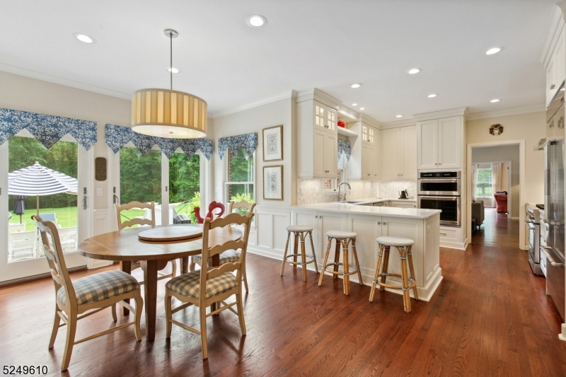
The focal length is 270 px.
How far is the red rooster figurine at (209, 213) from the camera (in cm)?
259.8
